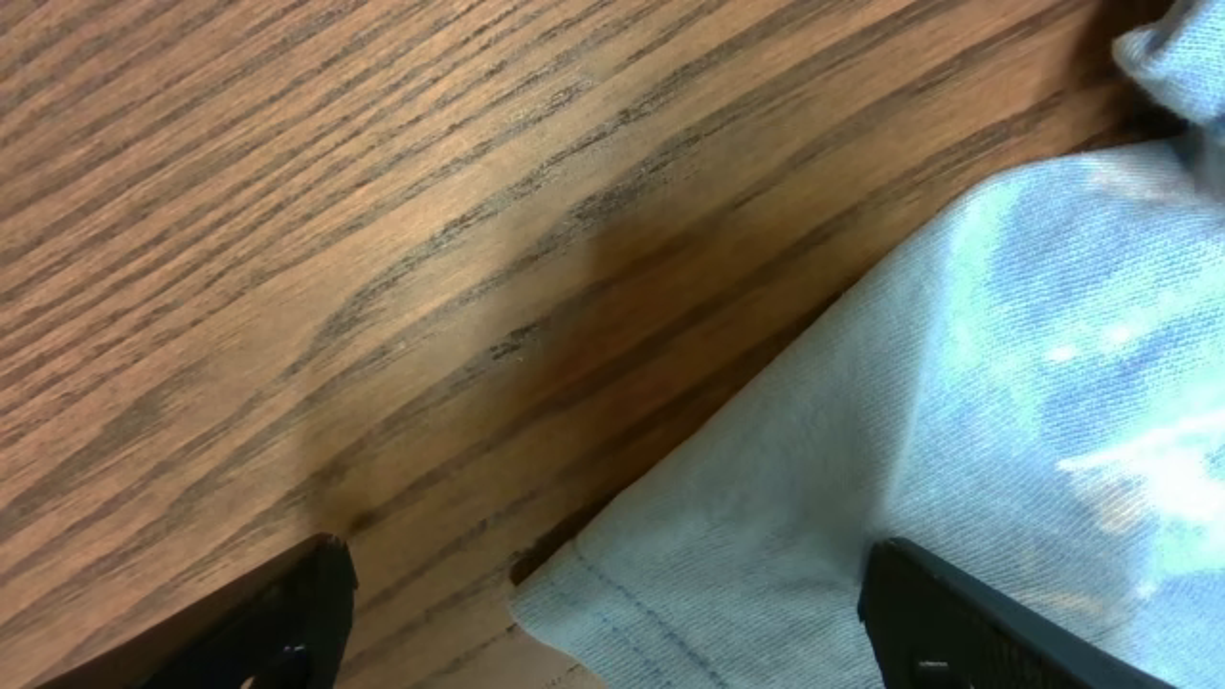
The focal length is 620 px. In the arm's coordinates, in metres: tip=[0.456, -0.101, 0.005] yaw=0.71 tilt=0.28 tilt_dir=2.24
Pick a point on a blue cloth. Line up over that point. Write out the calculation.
Blue cloth: pixel (984, 420)
Going straight down, the gripper lands at: (605, 547)
Gap right in the picture ≈ 0.060 m
Gap up in the picture ≈ 0.022 m
Picture right, in the arm's axes = (cos(yaw), sin(yaw)) = (cos(0.71), sin(0.71)) = (0.758, 0.652)
Picture up, in the arm's axes = (-sin(yaw), cos(yaw)) = (-0.652, 0.758)
Move = gap right × picture right + gap up × picture up = 0.060 × (0.758, 0.652) + 0.022 × (-0.652, 0.758) = (0.031, 0.056) m
New position = tip + move = (0.456, -0.101) + (0.031, 0.056) = (0.487, -0.045) m
Length of the move = √(0.031² + 0.056²) = 0.064 m
Lined up already (within 0.02 m)? 0.064 ≥ 0.02, so no
